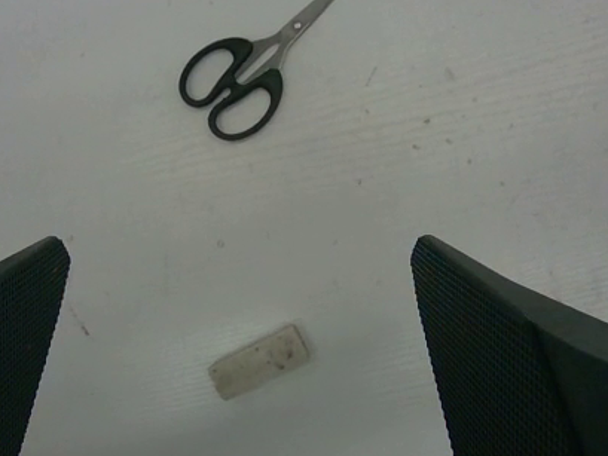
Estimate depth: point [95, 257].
338 millimetres

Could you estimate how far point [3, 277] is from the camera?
111 millimetres

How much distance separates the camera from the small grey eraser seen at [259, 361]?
321 millimetres

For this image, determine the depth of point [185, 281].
334 millimetres

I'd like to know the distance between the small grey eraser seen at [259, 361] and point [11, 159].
196 millimetres

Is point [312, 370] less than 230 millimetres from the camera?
nope

